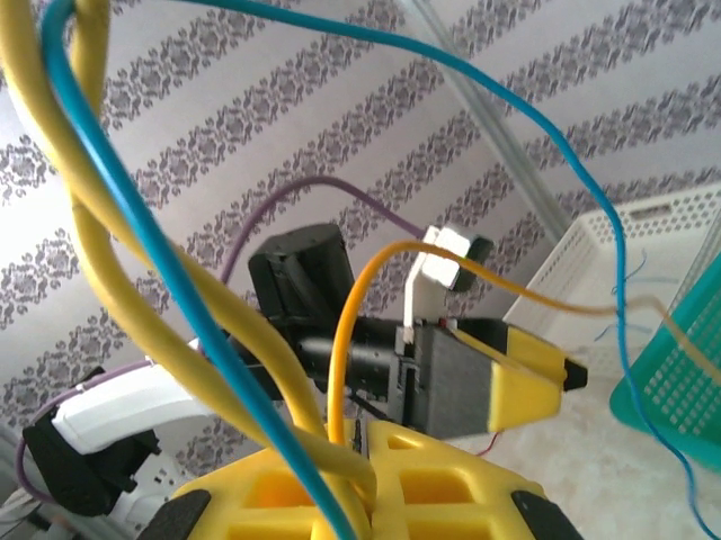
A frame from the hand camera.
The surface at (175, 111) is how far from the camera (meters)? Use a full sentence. Measured from the camera, the surface at (175, 111) is 0.735 m away.
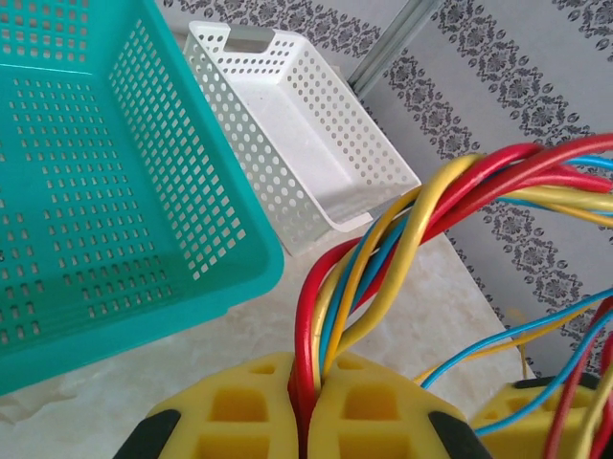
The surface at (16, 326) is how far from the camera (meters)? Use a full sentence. Measured from the camera, the surface at (16, 326) is 0.257 m away.
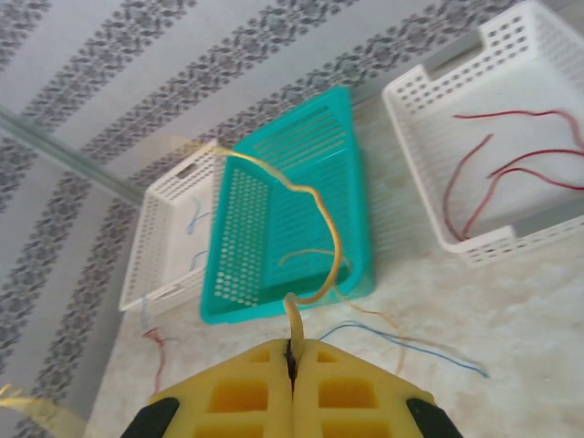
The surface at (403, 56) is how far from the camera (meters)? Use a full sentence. Measured from the camera, the surface at (403, 56) is 0.596 m away.
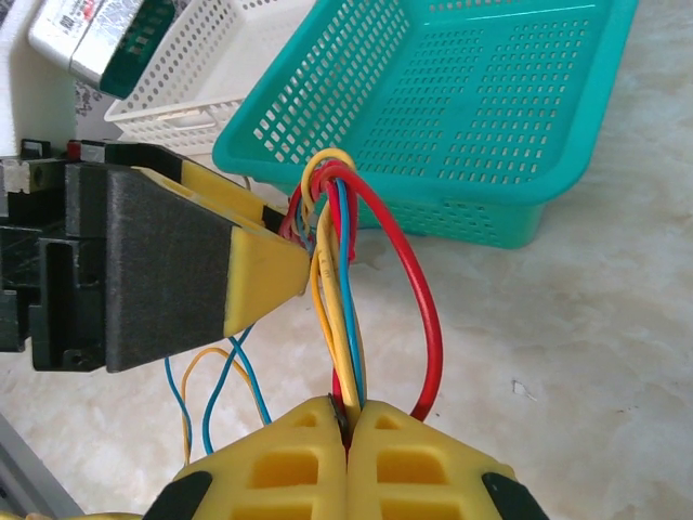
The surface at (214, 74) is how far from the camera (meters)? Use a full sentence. Measured from the camera, the surface at (214, 74) is 0.645 m away.
